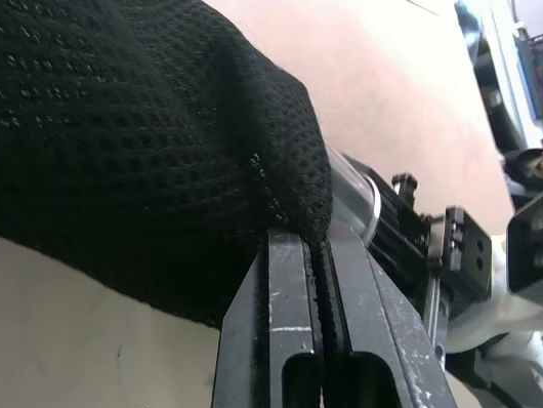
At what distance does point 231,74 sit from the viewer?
0.351 feet

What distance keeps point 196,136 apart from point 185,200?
16 millimetres

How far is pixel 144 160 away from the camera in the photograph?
3.18 inches

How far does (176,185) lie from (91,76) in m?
0.03

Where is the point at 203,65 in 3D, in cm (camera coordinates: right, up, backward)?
(-1.9, 3.8, -11.1)

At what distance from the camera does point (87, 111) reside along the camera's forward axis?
0.248 ft

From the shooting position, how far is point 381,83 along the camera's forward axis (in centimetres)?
30.8

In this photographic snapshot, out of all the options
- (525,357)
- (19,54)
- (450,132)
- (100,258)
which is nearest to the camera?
(19,54)

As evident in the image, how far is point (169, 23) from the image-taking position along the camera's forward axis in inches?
4.59

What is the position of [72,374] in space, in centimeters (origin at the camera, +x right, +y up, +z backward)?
(-5.3, -4.6, -10.7)

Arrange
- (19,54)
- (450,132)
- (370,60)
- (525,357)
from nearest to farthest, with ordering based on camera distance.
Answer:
(19,54), (525,357), (370,60), (450,132)

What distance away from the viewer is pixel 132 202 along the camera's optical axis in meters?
0.08

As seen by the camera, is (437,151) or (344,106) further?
(437,151)

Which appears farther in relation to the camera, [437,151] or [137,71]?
[437,151]

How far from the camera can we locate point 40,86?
72mm

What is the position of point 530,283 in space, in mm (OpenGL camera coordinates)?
(104, -32, -163)

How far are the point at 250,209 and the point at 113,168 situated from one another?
31 millimetres

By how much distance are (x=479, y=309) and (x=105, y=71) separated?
189 mm

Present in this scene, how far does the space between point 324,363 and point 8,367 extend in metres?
0.08

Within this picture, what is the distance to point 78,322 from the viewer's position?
110 millimetres

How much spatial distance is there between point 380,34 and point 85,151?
30.8 centimetres

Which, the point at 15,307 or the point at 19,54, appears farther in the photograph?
the point at 15,307

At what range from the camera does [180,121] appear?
0.298 feet
